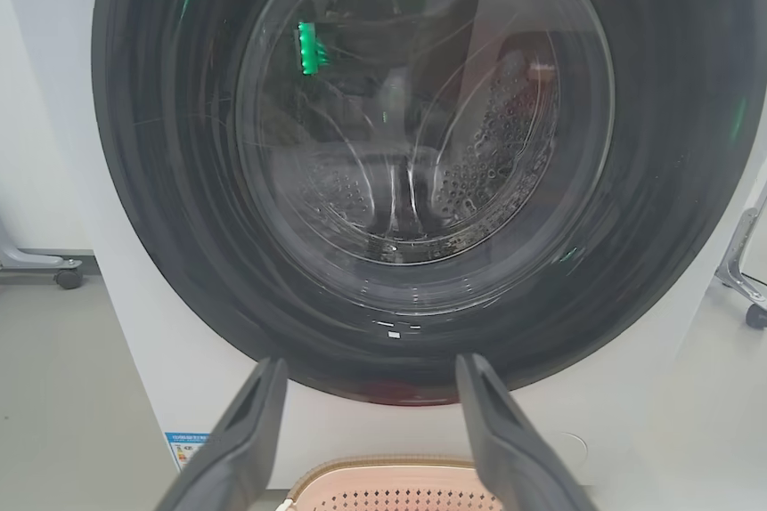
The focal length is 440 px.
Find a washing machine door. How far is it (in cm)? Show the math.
Location: (168, 202)
Edges: (118, 193), (734, 193)
Size in the image = 734 - 118 = 616 px
True size ≈ 46.7 cm
Distance = focal length × true size / size in the image = 440 × 46.7 / 616 = 33.4 cm
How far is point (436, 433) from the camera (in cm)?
52.7
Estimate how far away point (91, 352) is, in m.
0.843
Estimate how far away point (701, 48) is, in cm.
28.2
